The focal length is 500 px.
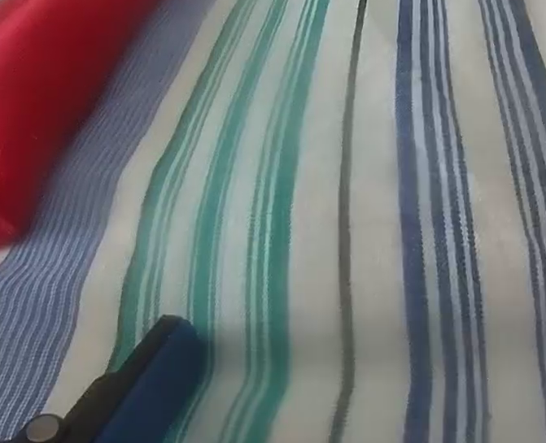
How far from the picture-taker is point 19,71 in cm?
18.3

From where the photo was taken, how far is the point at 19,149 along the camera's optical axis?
17.3 cm

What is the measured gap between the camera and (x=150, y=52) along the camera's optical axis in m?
0.212

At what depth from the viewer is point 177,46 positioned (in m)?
0.204

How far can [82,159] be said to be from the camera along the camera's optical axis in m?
0.180

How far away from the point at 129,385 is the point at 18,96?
5.62 inches

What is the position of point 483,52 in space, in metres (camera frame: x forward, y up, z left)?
(0.127, 0.048, -0.058)

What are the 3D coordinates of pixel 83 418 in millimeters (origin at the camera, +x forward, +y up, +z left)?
(78, -33, 34)

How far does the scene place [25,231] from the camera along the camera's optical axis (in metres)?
0.168

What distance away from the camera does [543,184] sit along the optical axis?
0.100m

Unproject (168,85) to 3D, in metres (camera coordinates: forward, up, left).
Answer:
(0.186, 0.050, 0.042)

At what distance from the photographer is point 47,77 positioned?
7.49 inches

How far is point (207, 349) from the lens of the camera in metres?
0.114
